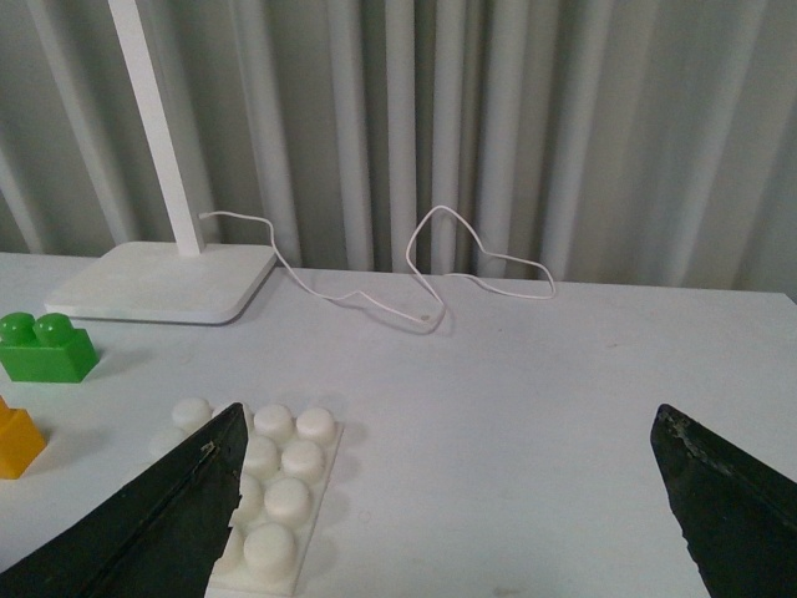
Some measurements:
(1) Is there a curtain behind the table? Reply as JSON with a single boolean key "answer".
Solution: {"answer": true}
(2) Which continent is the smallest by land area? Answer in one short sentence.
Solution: Australia is the smallest continent by land area.
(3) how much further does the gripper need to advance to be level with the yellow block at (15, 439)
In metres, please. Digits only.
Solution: 0.170
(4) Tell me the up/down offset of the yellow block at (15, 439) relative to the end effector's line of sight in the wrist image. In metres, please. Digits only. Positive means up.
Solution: -0.180
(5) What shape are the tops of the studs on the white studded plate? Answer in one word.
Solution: Round
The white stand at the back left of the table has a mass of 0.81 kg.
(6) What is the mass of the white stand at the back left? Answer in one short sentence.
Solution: The white stand has a mass of 0.81 kg.
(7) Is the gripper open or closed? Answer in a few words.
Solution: The gripper is open.
